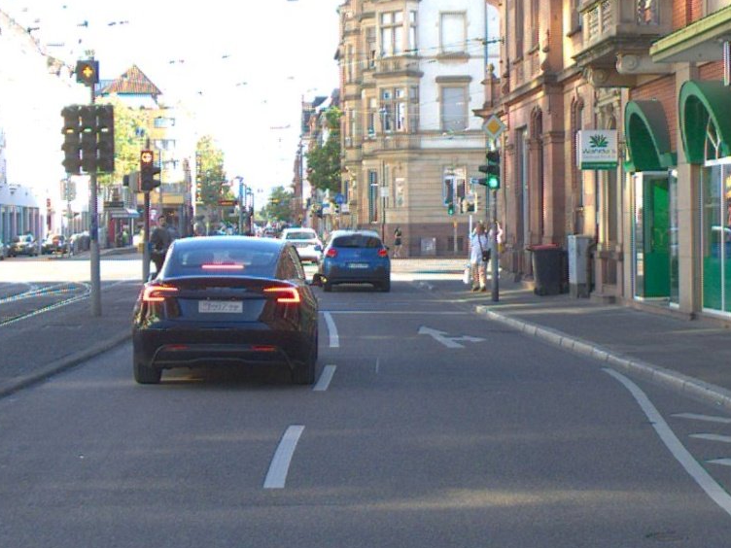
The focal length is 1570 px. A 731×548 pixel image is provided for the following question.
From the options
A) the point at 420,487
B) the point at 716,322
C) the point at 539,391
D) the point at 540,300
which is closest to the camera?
the point at 420,487

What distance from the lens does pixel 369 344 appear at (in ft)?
70.9

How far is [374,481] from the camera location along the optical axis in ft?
32.0

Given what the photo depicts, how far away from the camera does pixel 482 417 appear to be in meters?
13.3

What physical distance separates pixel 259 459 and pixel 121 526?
2555mm

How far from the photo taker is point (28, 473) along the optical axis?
10156mm

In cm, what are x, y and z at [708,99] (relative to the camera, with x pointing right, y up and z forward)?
(506, 245, 2293)

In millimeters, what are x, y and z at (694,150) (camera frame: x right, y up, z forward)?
(5206, 1872, 24611)

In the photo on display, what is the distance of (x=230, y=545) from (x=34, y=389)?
817 cm

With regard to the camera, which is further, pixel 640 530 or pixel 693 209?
pixel 693 209

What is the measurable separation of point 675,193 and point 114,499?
18.8 metres

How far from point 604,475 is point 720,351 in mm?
9189

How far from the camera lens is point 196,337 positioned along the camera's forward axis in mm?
14967

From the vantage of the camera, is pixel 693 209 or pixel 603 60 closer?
pixel 693 209

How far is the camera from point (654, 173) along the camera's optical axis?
28.4 m

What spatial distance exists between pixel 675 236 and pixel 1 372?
1359 centimetres

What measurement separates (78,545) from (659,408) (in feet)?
23.6

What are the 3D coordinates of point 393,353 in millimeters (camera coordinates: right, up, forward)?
(359, -969, 20245)

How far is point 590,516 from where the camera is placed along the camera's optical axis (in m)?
8.59

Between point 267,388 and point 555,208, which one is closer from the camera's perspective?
point 267,388

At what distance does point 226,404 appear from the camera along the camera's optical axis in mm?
14117

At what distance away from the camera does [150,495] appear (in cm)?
930

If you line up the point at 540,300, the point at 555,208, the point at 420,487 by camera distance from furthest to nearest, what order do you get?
the point at 555,208 → the point at 540,300 → the point at 420,487
